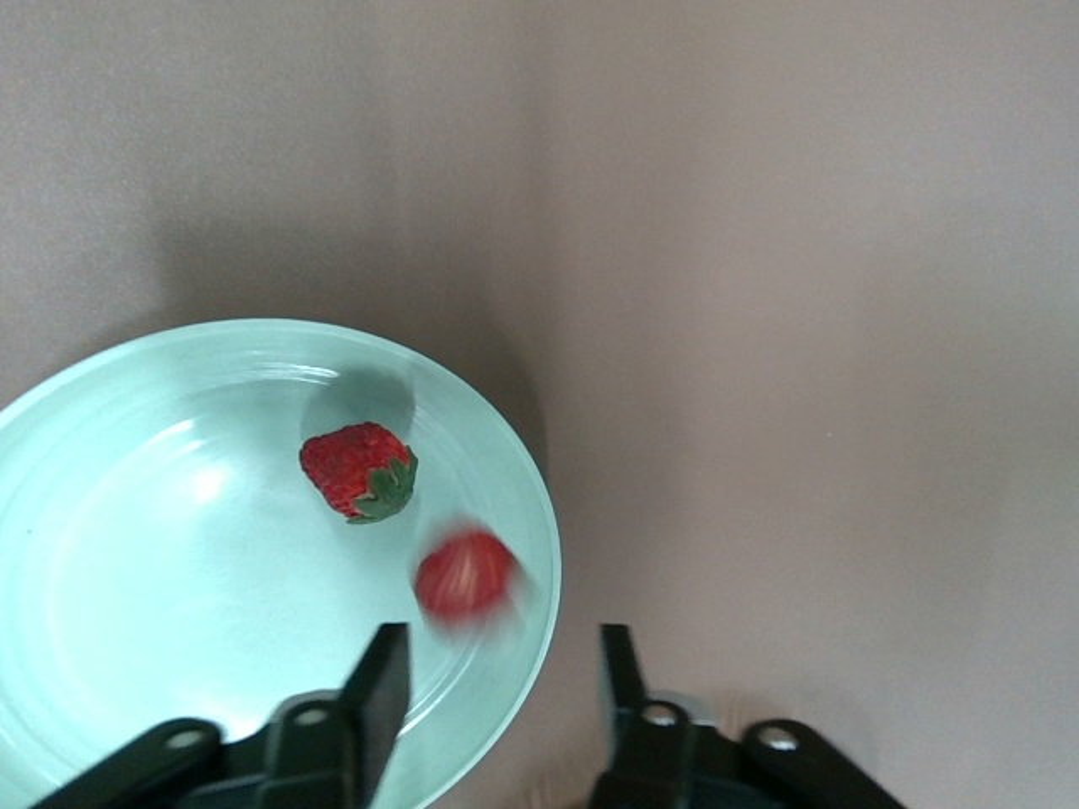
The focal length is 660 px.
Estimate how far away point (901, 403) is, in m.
0.331
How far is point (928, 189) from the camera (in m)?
0.306
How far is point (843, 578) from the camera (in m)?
0.344
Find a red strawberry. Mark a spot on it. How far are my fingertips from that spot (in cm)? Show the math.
Where the fingertips would meet: pixel (503, 658), depth ~ 16.4 cm
Red strawberry: pixel (361, 467), depth ~ 20.7 cm
Forward = object depth - fingertip depth = 20.7 - 16.4 = 4.3 cm
Right of the fingertips ~ -4.8 cm
Down from the fingertips ~ -4.5 cm
Straight-line distance = sqrt(forward**2 + right**2 + down**2) = sqrt(4.3**2 + (-4.8)**2 + (-4.5)**2) = 7.9 cm
